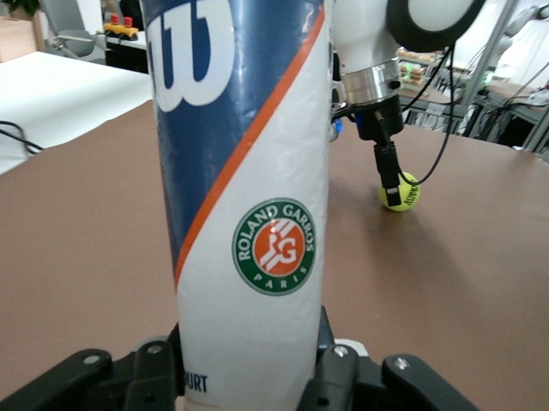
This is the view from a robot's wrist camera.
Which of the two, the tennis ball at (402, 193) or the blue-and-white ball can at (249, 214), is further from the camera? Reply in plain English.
When the tennis ball at (402, 193) and the blue-and-white ball can at (249, 214) are compared by camera distance, the farther is the tennis ball.

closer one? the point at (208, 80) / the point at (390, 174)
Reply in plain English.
For the point at (208, 80) versus the point at (390, 174), closer to the camera is the point at (208, 80).

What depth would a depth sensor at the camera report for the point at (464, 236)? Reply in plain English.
The distance from the camera to the point at (464, 236) comes out to 559 millimetres.

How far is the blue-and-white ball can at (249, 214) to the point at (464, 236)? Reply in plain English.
The actual distance between the blue-and-white ball can at (249, 214) and the point at (464, 236) is close to 561 millimetres.

